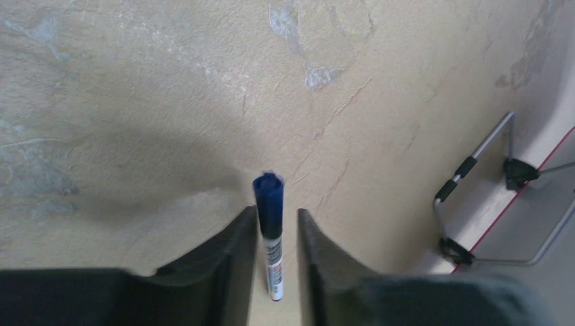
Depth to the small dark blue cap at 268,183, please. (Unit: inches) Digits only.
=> 4.4
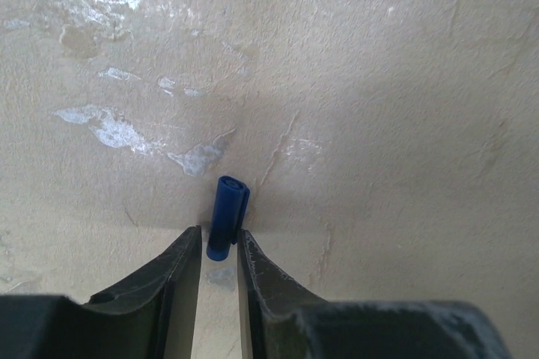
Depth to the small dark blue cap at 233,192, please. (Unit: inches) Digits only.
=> 5.4
